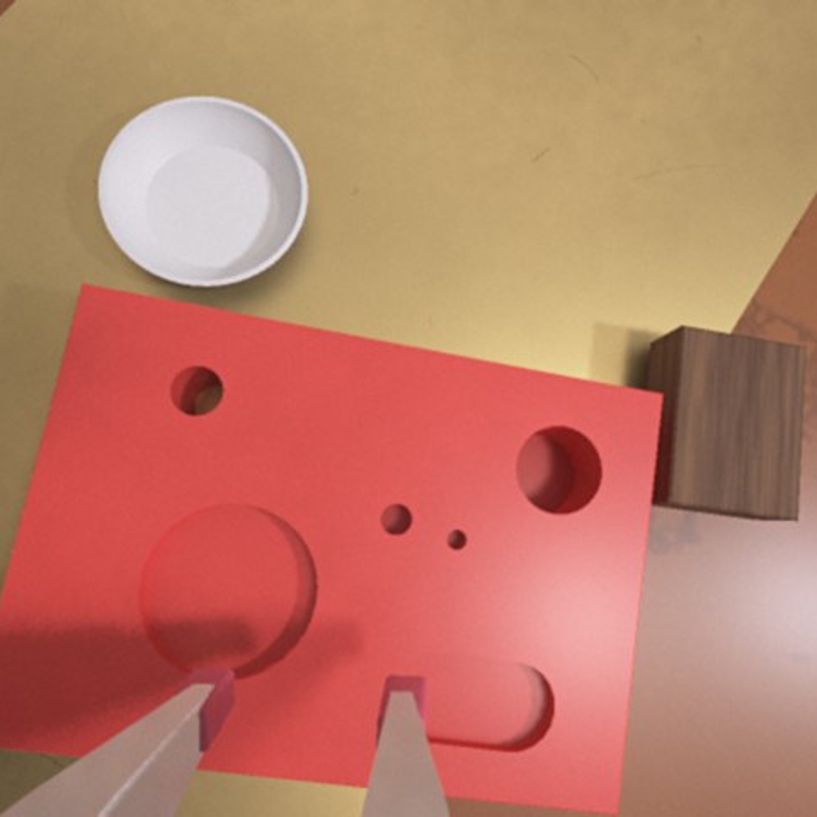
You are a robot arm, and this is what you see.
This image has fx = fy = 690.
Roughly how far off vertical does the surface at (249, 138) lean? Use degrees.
40
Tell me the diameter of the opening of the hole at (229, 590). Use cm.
4.9
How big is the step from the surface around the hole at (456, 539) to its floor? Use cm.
0.8
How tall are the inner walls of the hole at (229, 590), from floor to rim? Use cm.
0.6
